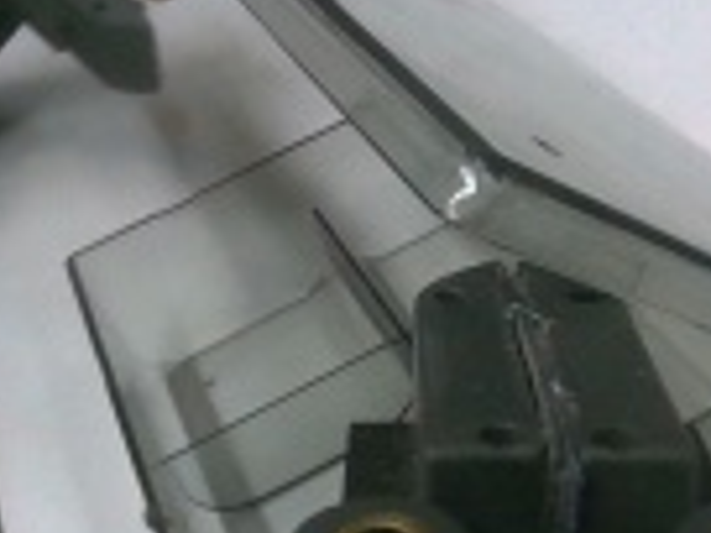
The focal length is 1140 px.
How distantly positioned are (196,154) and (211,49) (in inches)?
2.83

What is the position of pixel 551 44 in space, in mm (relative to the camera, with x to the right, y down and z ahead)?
(64, -72, 370)

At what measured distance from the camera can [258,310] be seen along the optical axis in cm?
30.8

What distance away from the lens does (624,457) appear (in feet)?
0.252

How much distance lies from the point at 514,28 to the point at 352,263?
0.129 meters

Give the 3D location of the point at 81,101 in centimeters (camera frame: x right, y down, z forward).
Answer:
(-10.6, -6.3, 44.7)

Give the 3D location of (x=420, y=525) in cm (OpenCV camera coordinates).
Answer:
(0.4, 1.7, 7.4)

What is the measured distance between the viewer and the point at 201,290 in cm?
29.7

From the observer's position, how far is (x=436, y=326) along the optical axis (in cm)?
9.7

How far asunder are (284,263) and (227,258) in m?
0.017

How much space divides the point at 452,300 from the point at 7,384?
0.802 feet

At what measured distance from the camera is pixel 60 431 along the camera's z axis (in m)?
0.301

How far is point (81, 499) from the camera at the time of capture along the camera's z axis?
280 mm

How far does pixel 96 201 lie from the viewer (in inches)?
15.21

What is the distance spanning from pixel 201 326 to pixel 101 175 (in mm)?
112

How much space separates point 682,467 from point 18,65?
0.456 m

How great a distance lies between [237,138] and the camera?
1.277 ft

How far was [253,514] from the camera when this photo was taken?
0.838 ft
